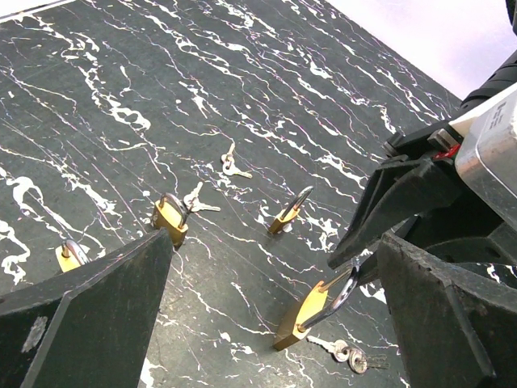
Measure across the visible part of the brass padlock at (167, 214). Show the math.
Physical size ≈ 3.7 cm
Edges: (155, 203), (186, 231)
Size in pixels = sqrt((186 - 155)^2 + (231 - 203)^2) = 42 px
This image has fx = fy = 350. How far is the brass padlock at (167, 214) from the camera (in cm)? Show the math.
Depth = focal length * physical size / size in pixels = 350 * 3.7 / 42 = 30.8 cm
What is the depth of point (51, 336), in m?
0.073
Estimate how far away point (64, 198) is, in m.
0.306
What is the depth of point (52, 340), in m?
0.073
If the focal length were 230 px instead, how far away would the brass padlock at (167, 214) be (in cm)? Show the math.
Depth = focal length * physical size / size in pixels = 230 * 3.7 / 42 = 20.3 cm
